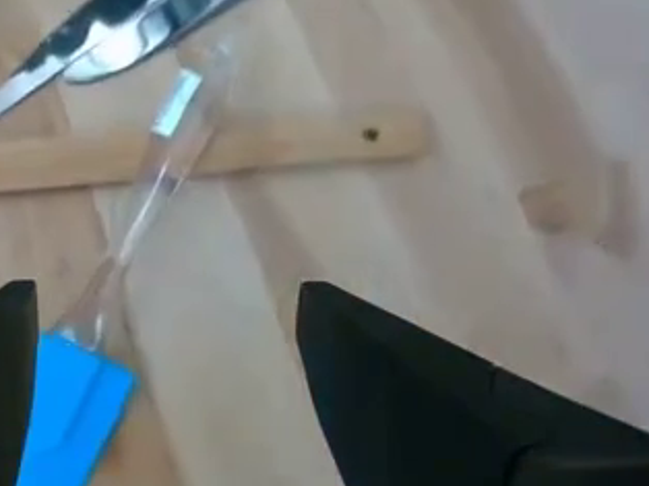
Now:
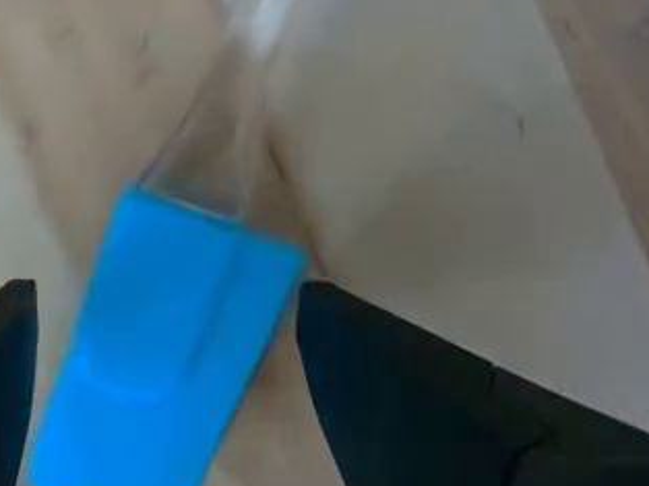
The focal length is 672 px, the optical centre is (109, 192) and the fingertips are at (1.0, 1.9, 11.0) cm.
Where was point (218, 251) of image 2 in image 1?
[90, 364]
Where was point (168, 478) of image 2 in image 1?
out of view
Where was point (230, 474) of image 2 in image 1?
out of view
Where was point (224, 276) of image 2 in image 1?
[92, 379]
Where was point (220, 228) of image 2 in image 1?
[93, 356]
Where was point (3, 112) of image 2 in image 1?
out of view
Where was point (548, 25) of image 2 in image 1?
[262, 272]
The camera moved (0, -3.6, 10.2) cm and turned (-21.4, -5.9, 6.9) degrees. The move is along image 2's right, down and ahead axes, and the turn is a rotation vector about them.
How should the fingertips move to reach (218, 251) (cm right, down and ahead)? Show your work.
Match in image 1: (90, 364)
Lens distortion: small
Corrected for the turn = (90, 364) rotated by (21.4, 5.9, -6.9) degrees = (165, 106)
Parallax in y = 106 − 251 = -145 px
Pixels from centre = 106 − 192 = -86 px
Depth = (focal length × move down − pixels from centre × move ahead) ÷ parallax = (672 × (-3.6) − (-86) × 10.2) ÷ (-145) = (-2419.2 − (-877.2)) ÷ (-145) = -1542 ÷ (-145) = 10.6 cm
Right of the camera = (x − centre x) × depth ÷ focal length = (218 − 109) × 10.6 ÷ 672 = 1.7 cm
Down from the camera = (y − centre y) × depth ÷ focal length = (251 − 192) × 10.6 ÷ 672 = 0.9 cm
Offset = (right, down, depth) − fingertips = (1.7, 0.9, 10.6) − (1.0, 1.9, 11.0) = (0.7, -1.0, -0.4) cm
Between the fingers? maybe
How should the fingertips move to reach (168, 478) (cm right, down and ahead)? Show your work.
Match in image 1: out of view, so can't triangulate
Estimated depth ≈ 11.5 cm
Right of the camera = (x − centre x) × depth ÷ focal length = (168 − 109) × 11.5 ÷ 672 = 1.0 cm
Down from the camera = (y − centre y) × depth ÷ focal length = (478 − 192) × 11.5 ÷ 672 = 4.9 cm
Offset = (right, down, depth) − fingertips = (1.0, 4.9, 11.5) − (1.0, 1.9, 11.0) = (0.0, 3.0, 0.5) cm
Between the fingers? no
